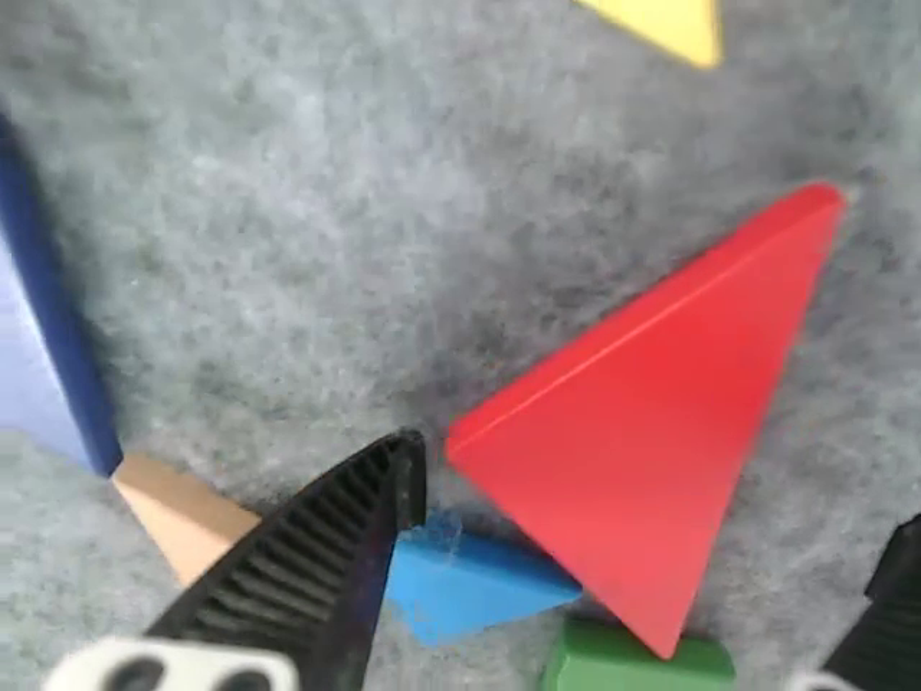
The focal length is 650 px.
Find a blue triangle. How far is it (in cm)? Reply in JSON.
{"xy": [458, 583], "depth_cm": 12.4}
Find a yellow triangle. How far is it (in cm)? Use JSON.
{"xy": [682, 28], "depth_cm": 8.4}
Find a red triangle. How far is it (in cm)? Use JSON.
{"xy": [612, 452], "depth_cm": 11.0}
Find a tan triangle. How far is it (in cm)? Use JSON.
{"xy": [193, 524], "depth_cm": 11.9}
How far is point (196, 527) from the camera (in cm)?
11.9
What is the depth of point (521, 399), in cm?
10.8
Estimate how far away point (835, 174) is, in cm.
9.4
